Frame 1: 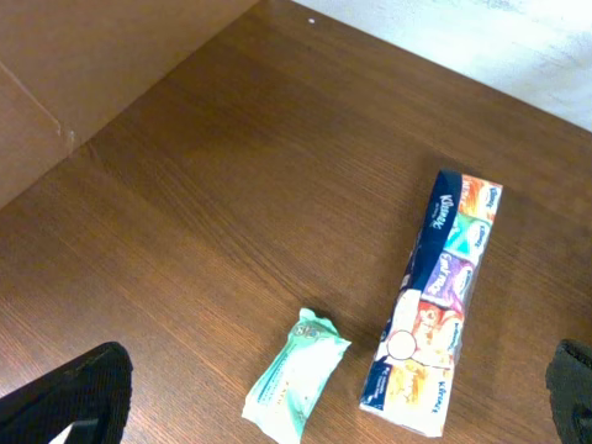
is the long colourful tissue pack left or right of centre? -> right
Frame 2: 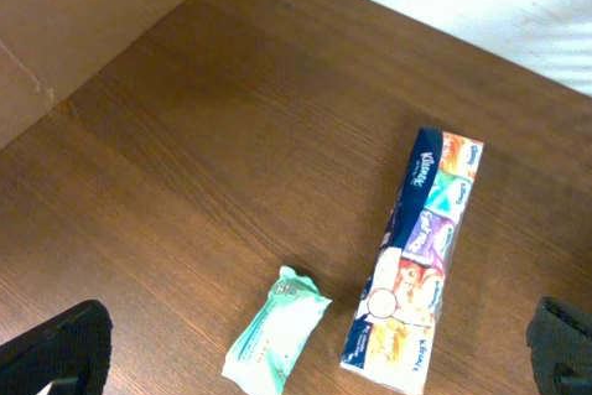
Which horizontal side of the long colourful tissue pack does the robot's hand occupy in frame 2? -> left
